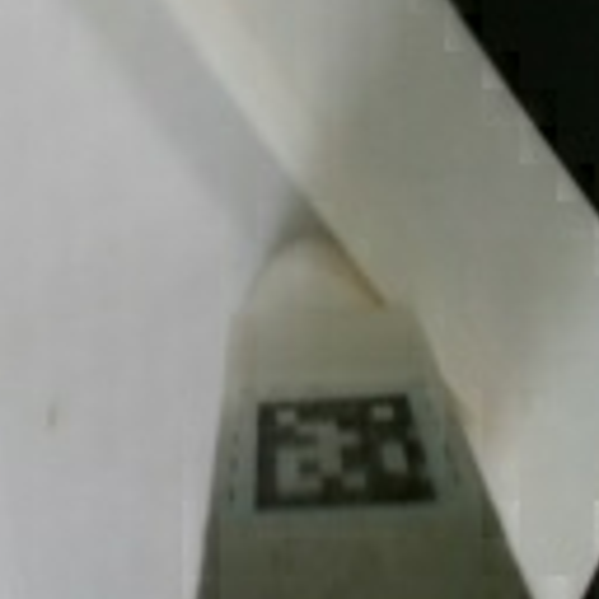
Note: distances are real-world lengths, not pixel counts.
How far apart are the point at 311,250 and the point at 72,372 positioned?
0.166ft

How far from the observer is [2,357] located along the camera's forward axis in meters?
0.149

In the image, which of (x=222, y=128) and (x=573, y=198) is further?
(x=222, y=128)

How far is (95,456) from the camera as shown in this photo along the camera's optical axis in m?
0.152

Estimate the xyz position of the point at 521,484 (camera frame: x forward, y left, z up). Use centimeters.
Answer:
(12.6, -3.8, -1.8)

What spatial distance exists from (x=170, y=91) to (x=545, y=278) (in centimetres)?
7.1

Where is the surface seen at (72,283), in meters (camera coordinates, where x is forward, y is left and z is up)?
(0.147, 0.045, 0.002)

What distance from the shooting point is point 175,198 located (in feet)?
0.474

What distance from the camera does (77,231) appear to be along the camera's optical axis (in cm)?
14.5

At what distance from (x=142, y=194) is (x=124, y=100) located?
0.011 m

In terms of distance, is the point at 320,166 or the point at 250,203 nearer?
the point at 320,166

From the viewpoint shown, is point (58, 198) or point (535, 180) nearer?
point (535, 180)

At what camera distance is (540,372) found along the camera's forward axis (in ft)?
0.404

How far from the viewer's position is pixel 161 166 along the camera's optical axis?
5.65 inches

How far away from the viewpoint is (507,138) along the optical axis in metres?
0.118

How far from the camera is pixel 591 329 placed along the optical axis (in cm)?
12.2

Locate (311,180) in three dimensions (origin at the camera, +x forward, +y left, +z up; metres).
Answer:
(0.118, -0.002, 0.011)

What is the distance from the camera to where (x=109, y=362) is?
0.149 meters

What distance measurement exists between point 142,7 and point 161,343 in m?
0.037

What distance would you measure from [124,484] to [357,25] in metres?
0.075
